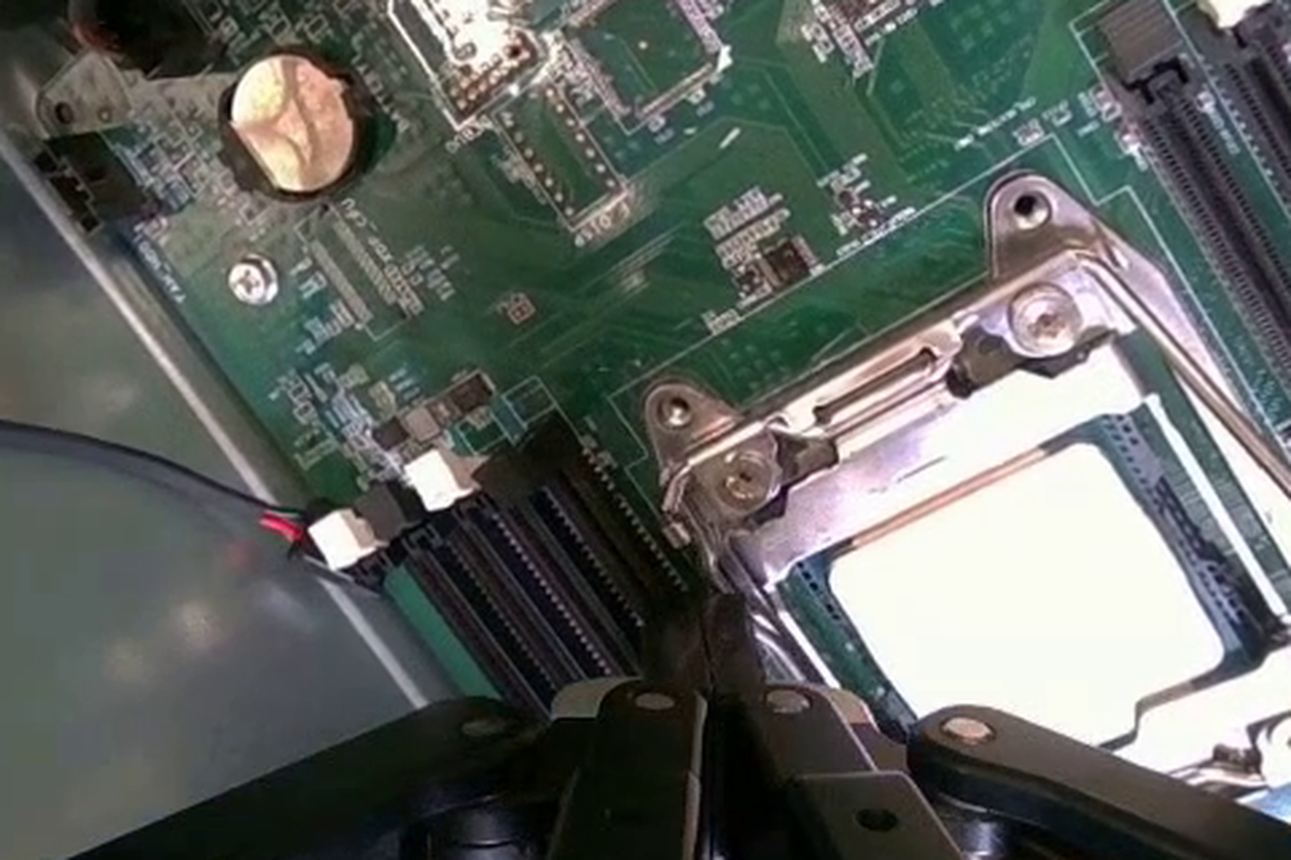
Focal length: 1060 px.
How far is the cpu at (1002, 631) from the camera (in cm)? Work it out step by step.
Actual span ≈ 4.3 cm
Opposite edges: (899, 692), (1162, 540)
Span in pixels = √((1162 − 899)² + (692 − 540)²) = 304 px
Distance from the camera = focal length × actual span ÷ span in pixels = 1060 × 4.3 ÷ 304 = 15.0 cm
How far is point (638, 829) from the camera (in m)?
0.086
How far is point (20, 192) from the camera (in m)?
0.165
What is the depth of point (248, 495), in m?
0.168
